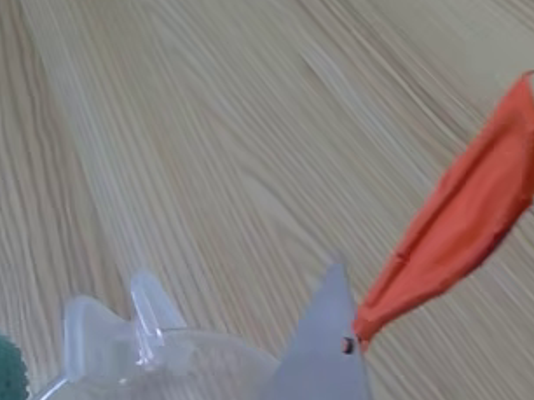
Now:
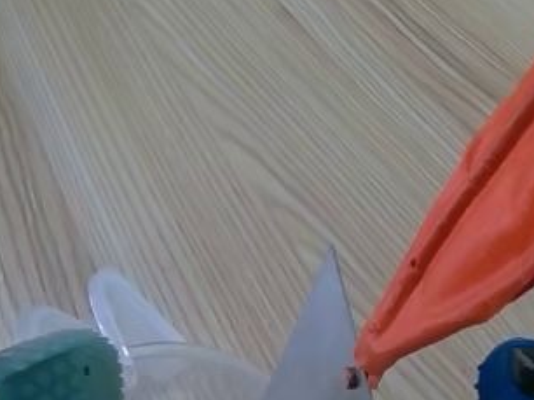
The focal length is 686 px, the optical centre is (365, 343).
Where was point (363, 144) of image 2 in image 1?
[369, 189]
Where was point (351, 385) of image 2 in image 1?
[347, 350]
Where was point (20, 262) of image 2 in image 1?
[52, 266]
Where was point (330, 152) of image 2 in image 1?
[339, 194]
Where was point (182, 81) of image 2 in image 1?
[213, 121]
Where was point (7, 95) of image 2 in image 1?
[53, 119]
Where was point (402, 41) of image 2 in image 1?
[410, 104]
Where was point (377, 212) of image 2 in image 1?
[376, 248]
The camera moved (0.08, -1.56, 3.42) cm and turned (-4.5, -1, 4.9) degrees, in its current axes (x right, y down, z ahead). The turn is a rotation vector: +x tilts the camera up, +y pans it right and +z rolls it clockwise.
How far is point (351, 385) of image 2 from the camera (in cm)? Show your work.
In image 1: (347, 350)
Lens distortion: small
Corrected for the turn = (347, 350) rotated by (4.5, 1, -4.9) degrees = (357, 297)
Disparity in y = 297 - 385 = -88 px
Pixels from centre = 297 - 343 = -46 px
Depth = (focal length * move down - pixels from centre * move ahead) / disparity = (686 * (-1.56) - (-46) * 3.42) / (-88) = (-1070.16 - (-157.32)) / (-88) = -912.84 / (-88) = 10.4 cm
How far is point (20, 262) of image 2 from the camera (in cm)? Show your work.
In image 1: (52, 266)
Lens distortion: small
Corrected for the turn = (52, 266) rotated by (4.5, 1, -4.9) degrees = (55, 238)
Disparity in x = 55 - 20 = 35 px
Pixels from centre = 55 - 365 = -310 px
Depth = (focal length * move right - pixels from centre * move ahead) / disparity = (686 * 0.08 - (-310) * 3.42) / 35 = (54.88 - (-1060.2)) / 35 = 1115.08 / 35 = 31.9 cm
